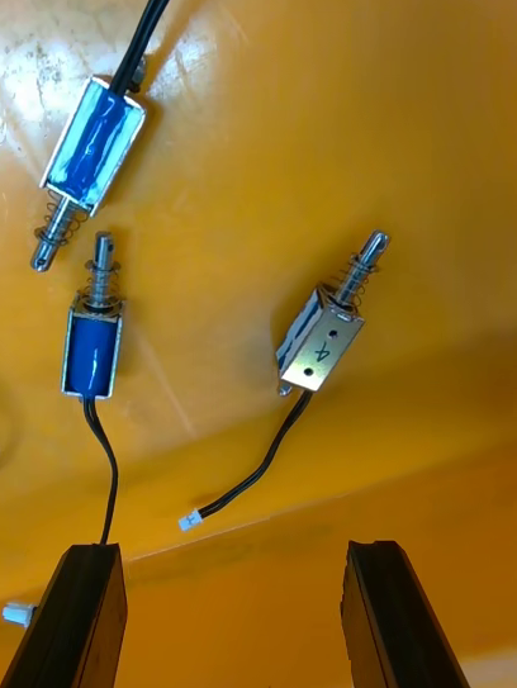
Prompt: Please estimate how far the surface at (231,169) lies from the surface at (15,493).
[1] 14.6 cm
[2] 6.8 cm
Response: 1

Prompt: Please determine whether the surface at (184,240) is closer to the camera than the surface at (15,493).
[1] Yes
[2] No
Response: 1

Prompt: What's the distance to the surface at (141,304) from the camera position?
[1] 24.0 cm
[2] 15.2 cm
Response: 2

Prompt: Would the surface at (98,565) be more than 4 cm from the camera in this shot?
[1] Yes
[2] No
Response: 1

